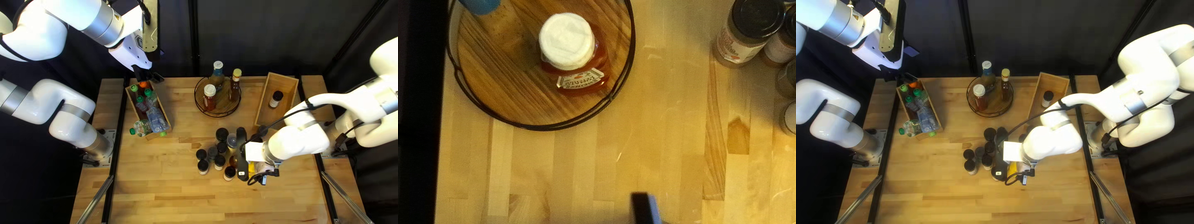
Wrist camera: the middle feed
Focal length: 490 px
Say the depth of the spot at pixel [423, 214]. 88.4 centimetres
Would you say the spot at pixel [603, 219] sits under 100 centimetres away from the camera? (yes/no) Yes
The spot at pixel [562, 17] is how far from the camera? 49.0 centimetres
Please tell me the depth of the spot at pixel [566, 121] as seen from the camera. 62.8 centimetres
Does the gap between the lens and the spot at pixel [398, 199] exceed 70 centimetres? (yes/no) Yes
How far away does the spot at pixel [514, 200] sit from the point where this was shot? 64.1 centimetres
